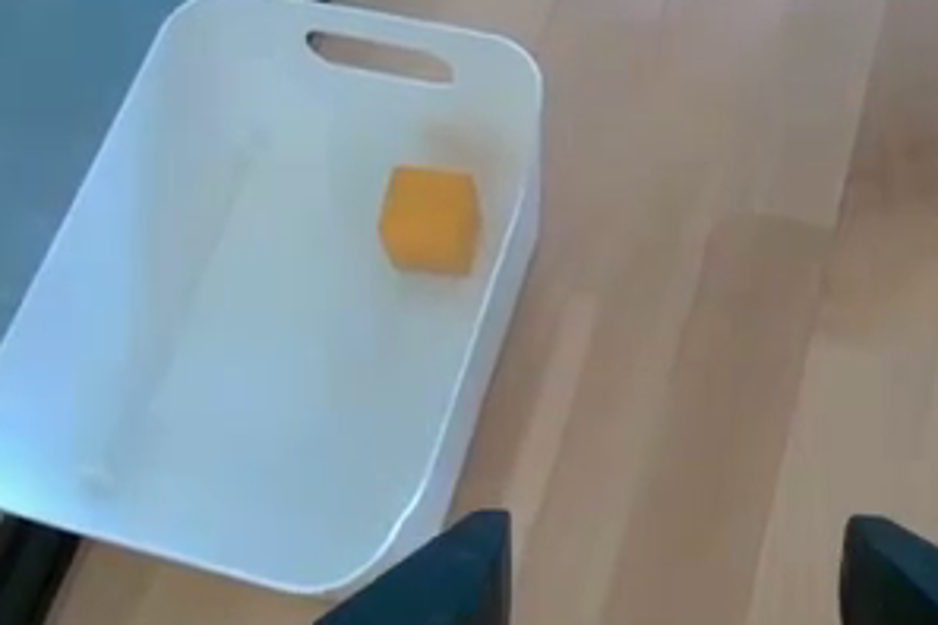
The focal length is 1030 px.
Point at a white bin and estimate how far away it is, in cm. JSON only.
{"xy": [222, 415], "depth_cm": 39.8}
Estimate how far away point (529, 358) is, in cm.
40.3
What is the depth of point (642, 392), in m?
0.394
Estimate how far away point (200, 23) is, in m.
0.374
